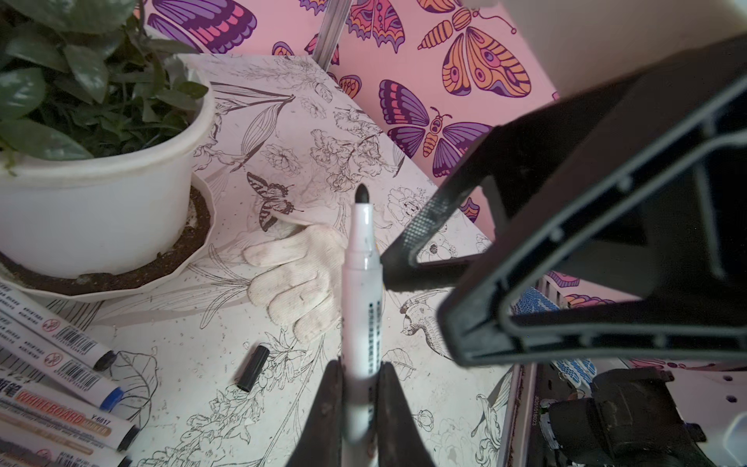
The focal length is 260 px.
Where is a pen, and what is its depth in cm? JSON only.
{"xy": [362, 266], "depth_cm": 8.1}
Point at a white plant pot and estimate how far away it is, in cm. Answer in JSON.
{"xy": [92, 216], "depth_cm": 16.4}
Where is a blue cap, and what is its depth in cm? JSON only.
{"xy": [113, 399], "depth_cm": 18.4}
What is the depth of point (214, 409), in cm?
21.4
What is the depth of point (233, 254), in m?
0.290
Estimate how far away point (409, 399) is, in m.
0.295
